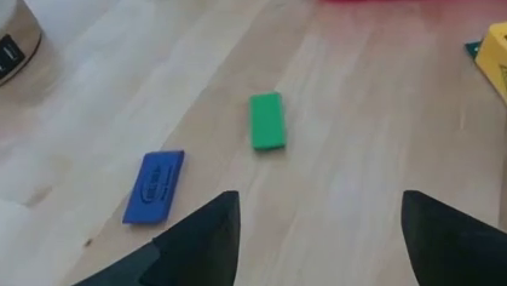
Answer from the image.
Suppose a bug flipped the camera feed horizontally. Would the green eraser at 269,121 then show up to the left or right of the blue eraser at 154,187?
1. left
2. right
1
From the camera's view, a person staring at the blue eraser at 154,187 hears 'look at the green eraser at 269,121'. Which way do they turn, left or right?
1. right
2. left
1
